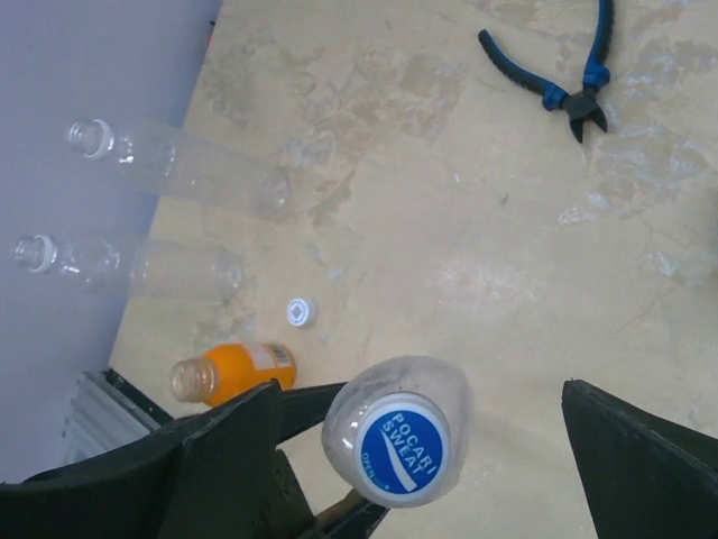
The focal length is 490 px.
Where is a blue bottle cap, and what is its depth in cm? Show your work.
Position in the image: (402, 446)
Edge pixels: (402, 392), (402, 505)
Span in the image = 505 - 392 = 113 px
Physical span ~ 3.3 cm
Distance from the camera = focal length * physical span / span in the image = 490 * 3.3 / 113 = 14.3 cm
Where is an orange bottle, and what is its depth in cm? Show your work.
Position in the image: (213, 376)
Edge pixels: (170, 386), (293, 358)
Span in the image = sqrt((293 - 170)**2 + (386 - 358)**2) = 126 px
Physical span ~ 11.7 cm
Distance from the camera = focal length * physical span / span in the image = 490 * 11.7 / 126 = 45.5 cm
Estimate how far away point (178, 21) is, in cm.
63.1
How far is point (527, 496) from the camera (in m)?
0.399
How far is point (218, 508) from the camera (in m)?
0.099
